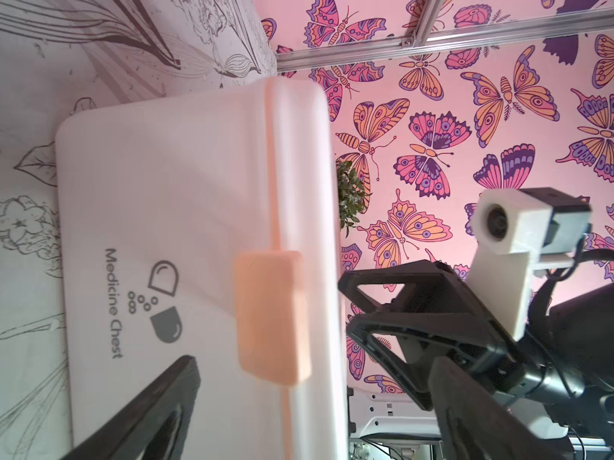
[request] Quick one: the point at (434, 231) nearer the lens than the point at (12, 439)? Write 1 for yes and 0 for no.
[reply] 0
[request] Between the point at (613, 240) and the point at (458, 53), how far is it in m?
[reply] 0.628
[request] For the point at (613, 240) and the point at (276, 114), whose distance to the camera is larger?
[reply] point at (613, 240)
[request] If I'm looking through this camera, how far away is the point at (458, 53) in m?
[reply] 0.700
[request] what is distance between the point at (276, 114) and the point at (12, 439)
(Unit: m)
[reply] 0.191
